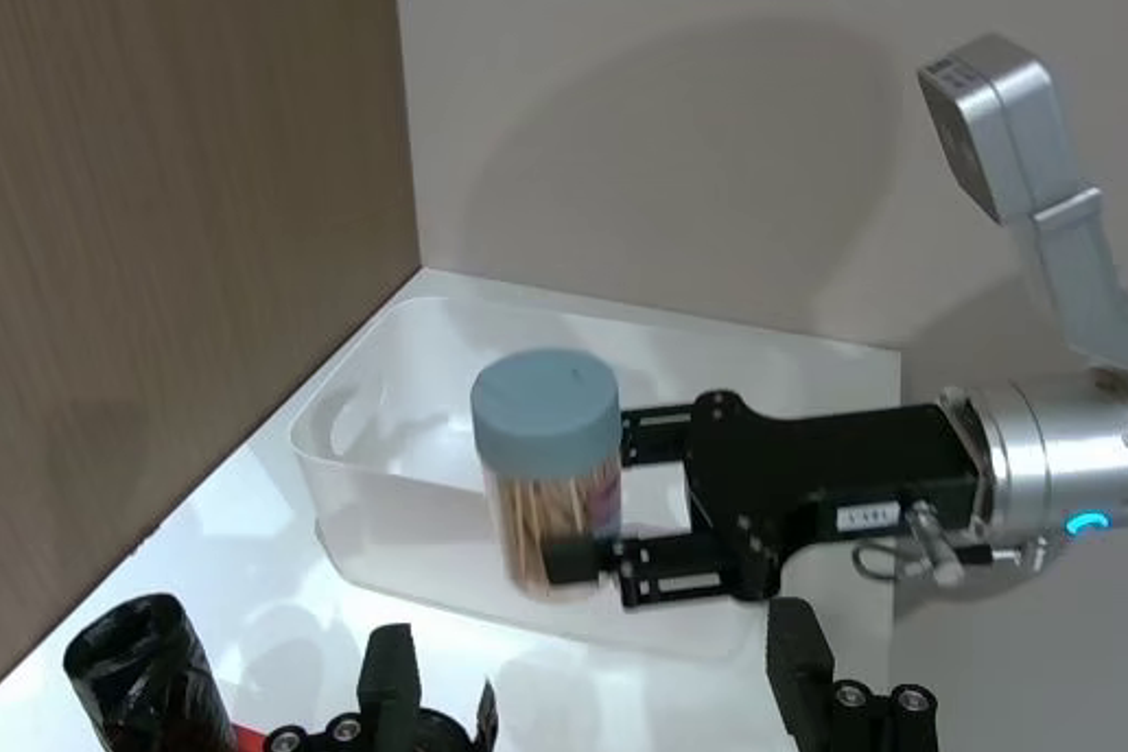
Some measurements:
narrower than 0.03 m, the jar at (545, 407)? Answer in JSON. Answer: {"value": false}
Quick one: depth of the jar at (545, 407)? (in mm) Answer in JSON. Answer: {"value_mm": 283}
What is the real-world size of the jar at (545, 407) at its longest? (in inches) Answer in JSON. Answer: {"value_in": 3.4}
